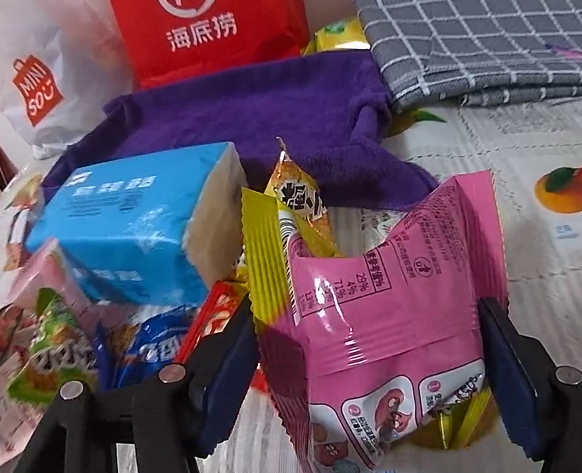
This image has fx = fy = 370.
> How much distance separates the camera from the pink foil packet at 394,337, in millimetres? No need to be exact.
About 89mm.
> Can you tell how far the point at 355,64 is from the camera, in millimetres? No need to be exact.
About 348mm.
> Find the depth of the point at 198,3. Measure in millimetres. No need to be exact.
About 356mm.
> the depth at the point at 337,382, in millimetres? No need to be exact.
About 90mm.
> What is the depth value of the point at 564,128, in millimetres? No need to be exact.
About 241mm.
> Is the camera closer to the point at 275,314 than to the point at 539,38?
Yes.
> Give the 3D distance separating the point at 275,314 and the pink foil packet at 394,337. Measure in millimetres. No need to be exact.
About 34mm.
